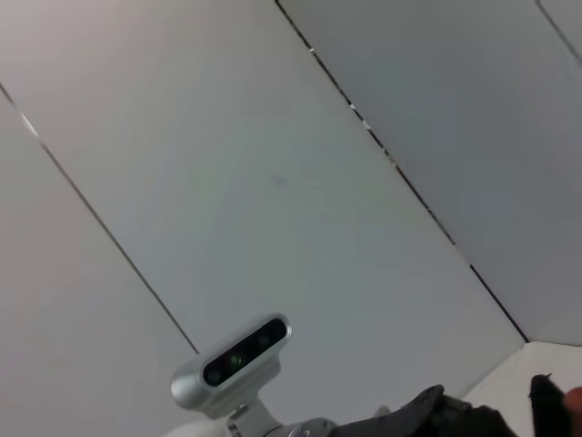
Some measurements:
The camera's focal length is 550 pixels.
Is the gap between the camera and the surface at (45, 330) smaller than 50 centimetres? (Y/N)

N

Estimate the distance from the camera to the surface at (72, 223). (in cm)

79 centimetres

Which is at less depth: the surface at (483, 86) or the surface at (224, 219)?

the surface at (483, 86)

